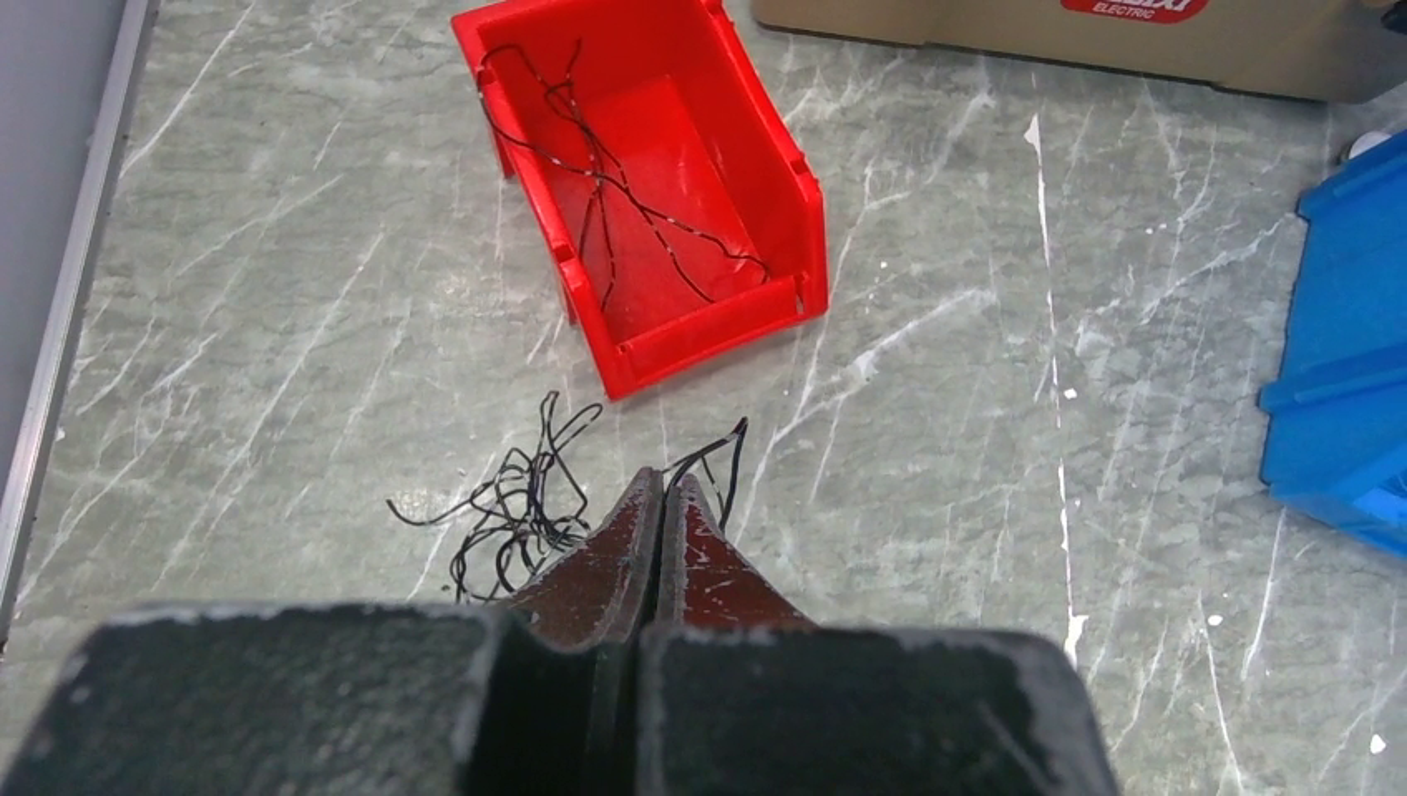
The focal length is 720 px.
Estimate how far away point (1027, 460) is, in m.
0.39
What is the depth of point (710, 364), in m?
0.38
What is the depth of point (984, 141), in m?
0.43
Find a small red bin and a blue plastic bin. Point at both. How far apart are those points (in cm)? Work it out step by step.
Small red bin: at (676, 108), depth ≈ 40.4 cm
Blue plastic bin: at (1336, 398), depth ≈ 37.0 cm
Gap across the image ≈ 38.3 cm
Depth gap = 40.4 - 37.0 = 3.4 cm
Total distance = √(gap across the image² + depth gap²) = √(38.3² + 3.4²) = 38.5 cm
